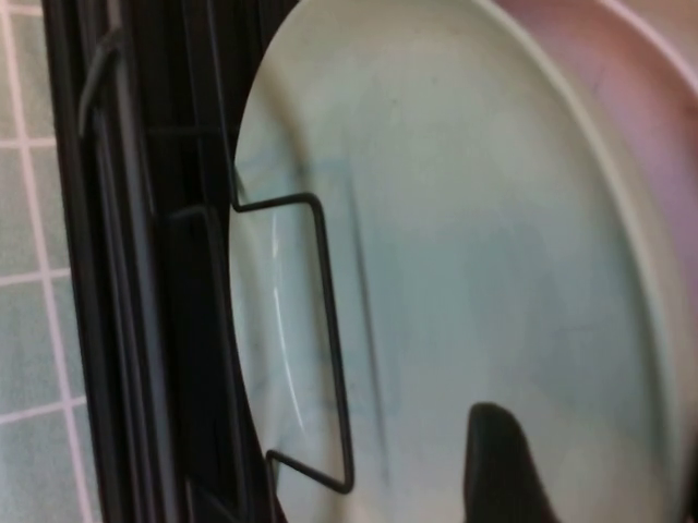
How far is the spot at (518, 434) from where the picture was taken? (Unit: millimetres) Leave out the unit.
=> 100
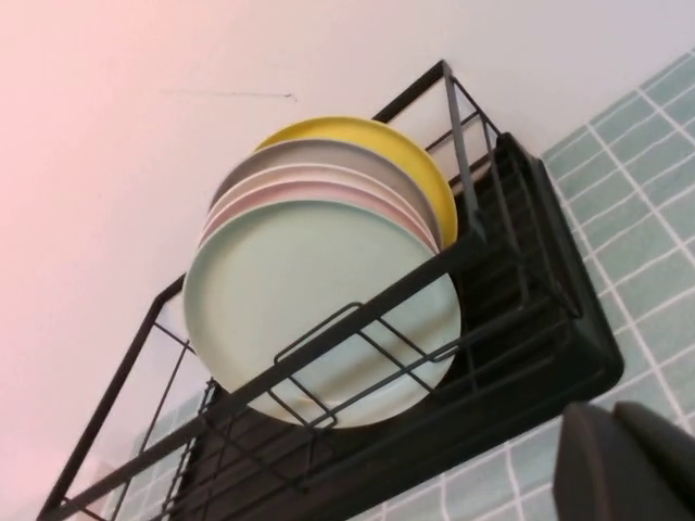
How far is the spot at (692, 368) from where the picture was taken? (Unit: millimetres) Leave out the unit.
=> 324
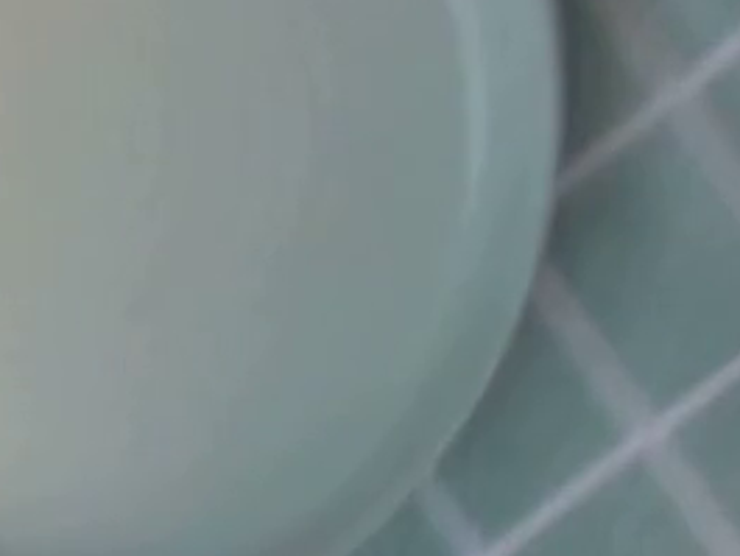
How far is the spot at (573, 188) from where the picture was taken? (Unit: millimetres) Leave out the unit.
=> 332
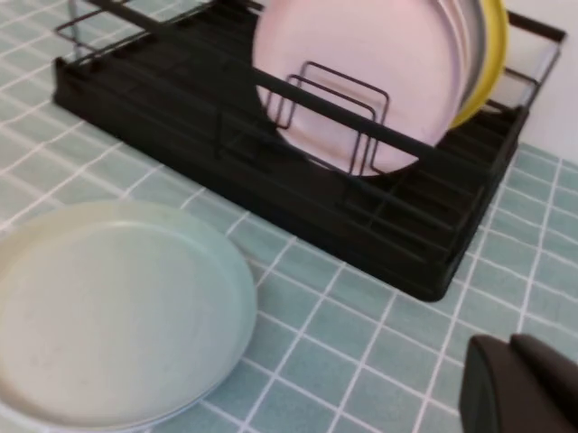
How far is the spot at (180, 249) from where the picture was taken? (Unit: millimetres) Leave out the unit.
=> 407
